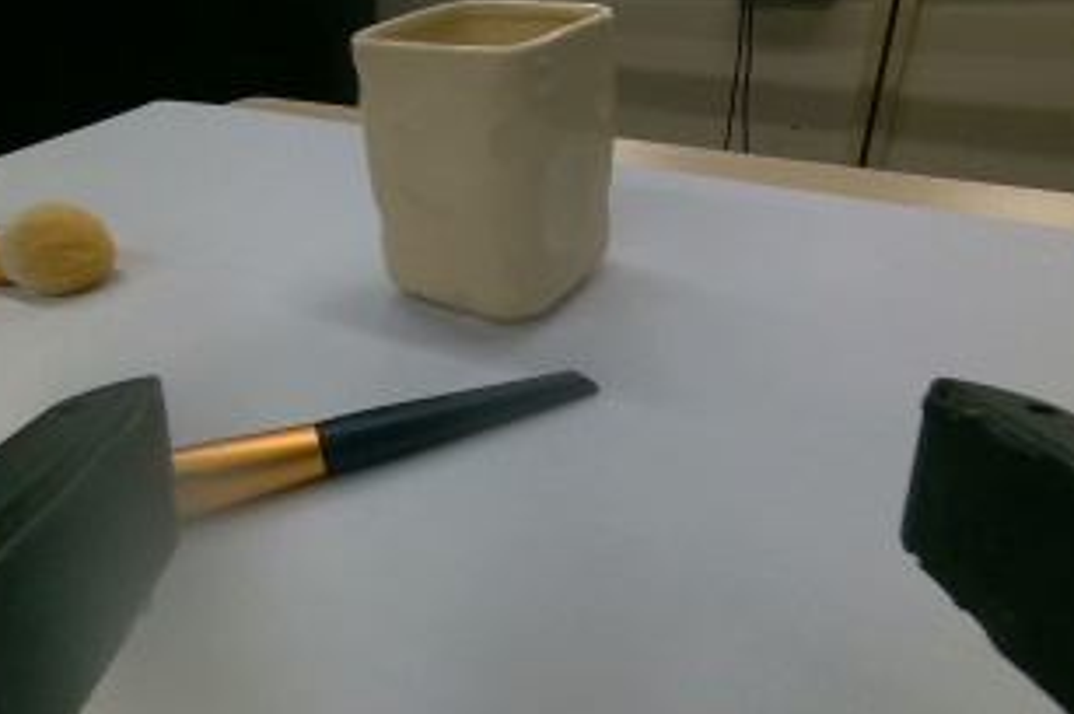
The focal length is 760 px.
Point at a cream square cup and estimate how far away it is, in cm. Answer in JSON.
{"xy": [488, 152], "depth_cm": 26.4}
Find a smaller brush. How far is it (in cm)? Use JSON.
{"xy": [376, 432], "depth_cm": 24.1}
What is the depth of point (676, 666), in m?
0.18
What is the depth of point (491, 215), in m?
0.28
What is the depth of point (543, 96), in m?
0.26
